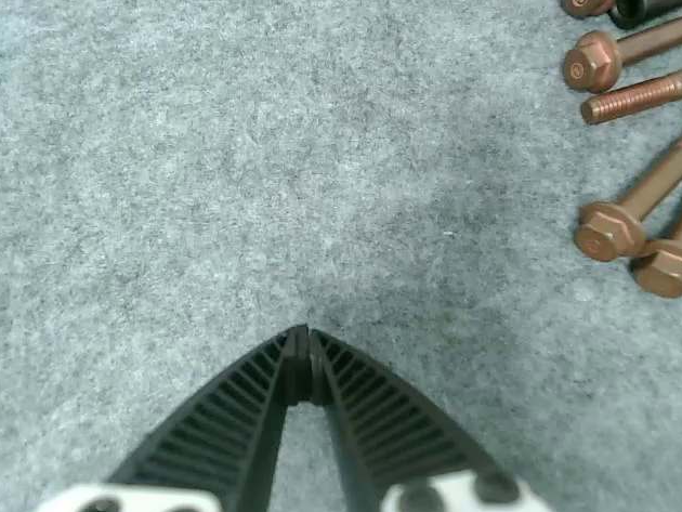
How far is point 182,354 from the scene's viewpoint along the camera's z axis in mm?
157

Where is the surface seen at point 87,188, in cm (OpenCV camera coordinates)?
(-9.1, -2.4, 17.5)

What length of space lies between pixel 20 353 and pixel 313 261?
10.0 centimetres

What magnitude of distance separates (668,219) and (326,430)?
0.132 meters

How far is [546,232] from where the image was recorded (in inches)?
6.49

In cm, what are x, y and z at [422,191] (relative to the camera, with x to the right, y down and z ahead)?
(2.8, -2.3, 17.1)

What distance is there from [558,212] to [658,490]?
89 millimetres

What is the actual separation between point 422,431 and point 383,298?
0.074 m

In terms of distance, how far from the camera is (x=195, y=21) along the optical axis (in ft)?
0.640

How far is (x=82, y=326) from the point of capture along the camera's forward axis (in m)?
0.161

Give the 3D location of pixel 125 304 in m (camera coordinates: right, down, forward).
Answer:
(-0.072, 0.016, 0.163)

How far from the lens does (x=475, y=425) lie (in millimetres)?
148

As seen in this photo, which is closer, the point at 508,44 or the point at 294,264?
the point at 294,264

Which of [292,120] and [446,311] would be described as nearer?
[446,311]

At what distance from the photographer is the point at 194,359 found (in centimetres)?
15.7

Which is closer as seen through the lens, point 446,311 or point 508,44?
point 446,311

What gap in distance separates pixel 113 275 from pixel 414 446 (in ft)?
0.406

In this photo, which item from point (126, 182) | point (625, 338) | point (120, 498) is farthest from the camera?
point (126, 182)

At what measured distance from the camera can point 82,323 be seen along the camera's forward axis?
0.162m

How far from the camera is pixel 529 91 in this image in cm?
18.0

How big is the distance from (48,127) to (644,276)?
8.34 inches

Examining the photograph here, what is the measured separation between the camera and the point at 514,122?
17.7cm

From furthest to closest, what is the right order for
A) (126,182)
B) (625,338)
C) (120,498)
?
(126,182) → (625,338) → (120,498)
